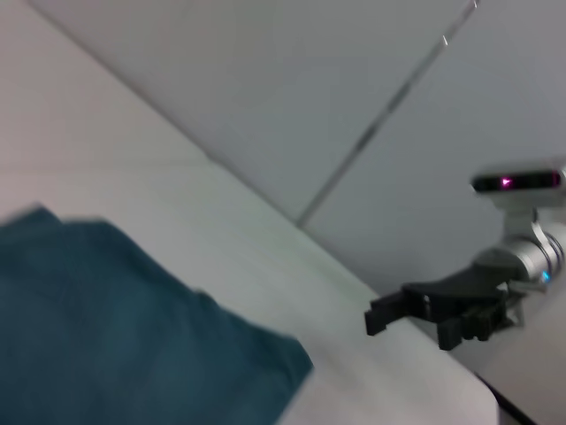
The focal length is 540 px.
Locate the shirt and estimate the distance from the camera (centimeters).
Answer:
[133, 336], 42.2 centimeters

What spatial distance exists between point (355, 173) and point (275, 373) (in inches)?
17.28

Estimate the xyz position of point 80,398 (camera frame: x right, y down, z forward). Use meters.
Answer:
(-0.124, 0.115, 0.344)

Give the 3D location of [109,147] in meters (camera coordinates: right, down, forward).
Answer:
(-0.215, -0.088, 0.692)

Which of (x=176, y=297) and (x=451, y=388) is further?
(x=451, y=388)

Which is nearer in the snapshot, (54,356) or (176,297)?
(54,356)

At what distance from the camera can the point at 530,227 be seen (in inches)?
19.89

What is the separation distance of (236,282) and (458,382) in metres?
0.360

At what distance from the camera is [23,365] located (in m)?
0.340

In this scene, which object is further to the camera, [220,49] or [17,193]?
[220,49]

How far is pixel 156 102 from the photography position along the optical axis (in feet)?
3.090

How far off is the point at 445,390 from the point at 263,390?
344 millimetres

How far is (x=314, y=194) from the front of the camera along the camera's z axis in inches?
34.10

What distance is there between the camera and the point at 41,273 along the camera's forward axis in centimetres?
41.8

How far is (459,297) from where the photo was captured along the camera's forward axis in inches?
17.01

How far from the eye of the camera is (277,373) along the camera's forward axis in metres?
0.468

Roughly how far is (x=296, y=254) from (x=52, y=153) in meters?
0.349

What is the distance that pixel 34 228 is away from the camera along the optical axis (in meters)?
0.460
